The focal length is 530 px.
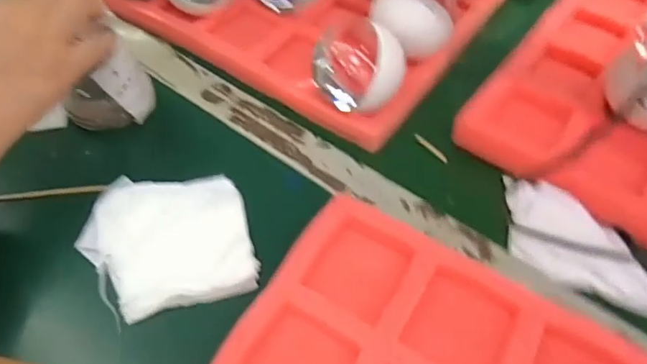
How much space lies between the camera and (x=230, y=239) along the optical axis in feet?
1.239

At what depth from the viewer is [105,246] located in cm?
36.6

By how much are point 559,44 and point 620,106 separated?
3.67 inches

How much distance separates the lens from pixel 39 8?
31.0 cm

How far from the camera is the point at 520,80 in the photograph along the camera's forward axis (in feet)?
1.669

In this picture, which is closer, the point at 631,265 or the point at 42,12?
the point at 42,12

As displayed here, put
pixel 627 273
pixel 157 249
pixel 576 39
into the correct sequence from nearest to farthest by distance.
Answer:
pixel 157 249 < pixel 627 273 < pixel 576 39

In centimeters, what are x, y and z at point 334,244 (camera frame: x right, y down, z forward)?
(0.5, 4.2, 37.1)

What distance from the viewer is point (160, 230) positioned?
375mm

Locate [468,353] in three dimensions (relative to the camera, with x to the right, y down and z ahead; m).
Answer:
(0.083, 0.101, 0.342)

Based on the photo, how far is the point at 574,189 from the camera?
1.479 feet

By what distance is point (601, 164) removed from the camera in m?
0.454

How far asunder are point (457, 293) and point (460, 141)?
6.23 inches

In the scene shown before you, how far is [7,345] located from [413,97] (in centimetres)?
40.4

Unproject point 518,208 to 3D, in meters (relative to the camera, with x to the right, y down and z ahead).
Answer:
(0.149, 0.019, 0.450)

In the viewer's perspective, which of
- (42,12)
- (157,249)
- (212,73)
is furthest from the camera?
(212,73)

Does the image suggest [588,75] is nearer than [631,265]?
No

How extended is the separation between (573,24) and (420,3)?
201mm

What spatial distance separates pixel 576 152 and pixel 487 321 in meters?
0.179

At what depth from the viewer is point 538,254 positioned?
0.429m

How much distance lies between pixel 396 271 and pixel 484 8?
1.150 ft

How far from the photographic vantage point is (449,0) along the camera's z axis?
1.678 feet

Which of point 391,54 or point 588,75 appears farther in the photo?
point 588,75
